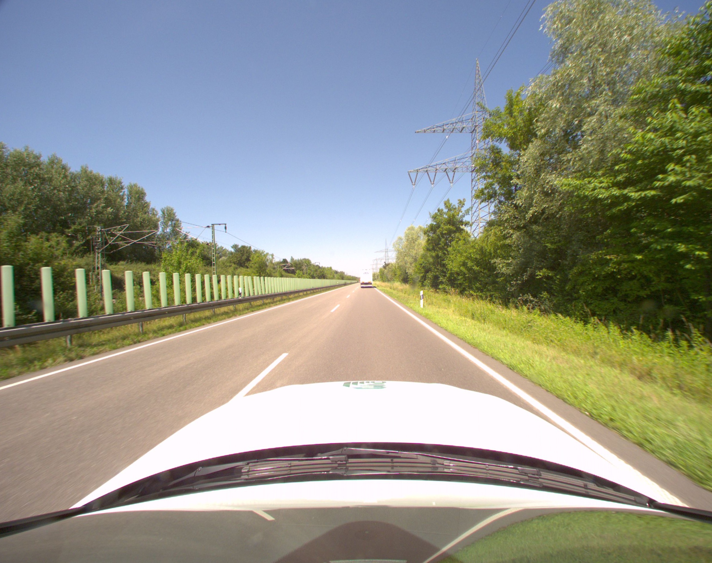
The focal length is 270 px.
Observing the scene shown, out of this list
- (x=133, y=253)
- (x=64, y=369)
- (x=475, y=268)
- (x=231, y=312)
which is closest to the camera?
(x=64, y=369)

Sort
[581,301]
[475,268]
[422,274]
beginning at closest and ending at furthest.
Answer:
[581,301] < [475,268] < [422,274]

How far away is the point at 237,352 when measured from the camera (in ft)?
19.6

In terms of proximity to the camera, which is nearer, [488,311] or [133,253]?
[488,311]

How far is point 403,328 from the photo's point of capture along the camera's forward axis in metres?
8.43

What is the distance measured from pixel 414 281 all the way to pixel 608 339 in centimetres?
3547

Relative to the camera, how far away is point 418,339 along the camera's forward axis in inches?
272

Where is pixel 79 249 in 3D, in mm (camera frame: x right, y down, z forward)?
(-10742, -1145, 10174)

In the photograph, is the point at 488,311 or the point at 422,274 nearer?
the point at 488,311

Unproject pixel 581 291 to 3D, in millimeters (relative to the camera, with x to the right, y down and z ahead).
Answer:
(7397, 395, 8920)

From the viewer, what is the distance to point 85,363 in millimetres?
5284

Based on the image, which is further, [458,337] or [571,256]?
[571,256]

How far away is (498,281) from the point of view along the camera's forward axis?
1558cm

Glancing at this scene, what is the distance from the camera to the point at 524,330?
7387 millimetres

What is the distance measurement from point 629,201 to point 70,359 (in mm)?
13274

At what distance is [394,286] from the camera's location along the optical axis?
4256 centimetres

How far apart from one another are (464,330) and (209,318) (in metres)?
9.94

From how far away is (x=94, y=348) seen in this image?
242 inches

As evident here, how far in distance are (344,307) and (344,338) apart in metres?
8.65

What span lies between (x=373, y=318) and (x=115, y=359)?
306 inches

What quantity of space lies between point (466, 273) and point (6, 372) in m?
19.8

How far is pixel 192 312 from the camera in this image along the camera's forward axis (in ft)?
34.0

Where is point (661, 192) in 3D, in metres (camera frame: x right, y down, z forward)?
(6.88, -1.98, 6.11)
